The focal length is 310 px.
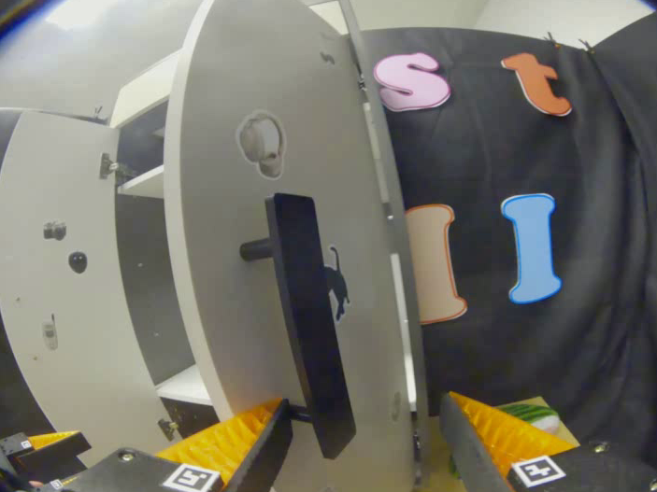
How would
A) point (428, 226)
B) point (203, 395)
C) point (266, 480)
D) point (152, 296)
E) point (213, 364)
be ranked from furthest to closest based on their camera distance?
1. point (428, 226)
2. point (152, 296)
3. point (203, 395)
4. point (213, 364)
5. point (266, 480)

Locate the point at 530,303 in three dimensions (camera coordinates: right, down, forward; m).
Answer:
(0.464, 0.141, 0.561)

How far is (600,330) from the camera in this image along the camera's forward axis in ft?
1.581

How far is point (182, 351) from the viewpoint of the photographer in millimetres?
550

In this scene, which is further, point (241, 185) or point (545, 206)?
point (545, 206)

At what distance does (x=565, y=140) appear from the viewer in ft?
1.737

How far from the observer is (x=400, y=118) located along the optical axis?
66.3 cm

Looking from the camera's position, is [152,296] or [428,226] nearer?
[152,296]

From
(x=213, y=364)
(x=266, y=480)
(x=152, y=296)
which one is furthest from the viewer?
(x=152, y=296)

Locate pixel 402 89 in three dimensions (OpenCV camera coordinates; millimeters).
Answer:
(175, -467, 655)

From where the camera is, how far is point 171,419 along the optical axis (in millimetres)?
429

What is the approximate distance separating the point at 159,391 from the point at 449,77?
3.404ft

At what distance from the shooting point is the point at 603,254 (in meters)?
0.490

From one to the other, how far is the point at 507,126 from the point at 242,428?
0.795 m

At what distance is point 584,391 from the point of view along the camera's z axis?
0.481 metres

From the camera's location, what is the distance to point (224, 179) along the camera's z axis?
0.144 metres

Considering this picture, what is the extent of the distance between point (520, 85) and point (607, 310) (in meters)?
0.703

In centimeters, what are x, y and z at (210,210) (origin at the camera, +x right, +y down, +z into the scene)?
(-5.6, -2.0, 13.4)

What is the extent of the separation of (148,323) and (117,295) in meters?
0.098

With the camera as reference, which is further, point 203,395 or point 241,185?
point 203,395

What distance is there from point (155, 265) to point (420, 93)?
75.9cm

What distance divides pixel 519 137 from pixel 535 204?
0.195 meters

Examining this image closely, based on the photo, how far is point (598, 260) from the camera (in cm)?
49.5
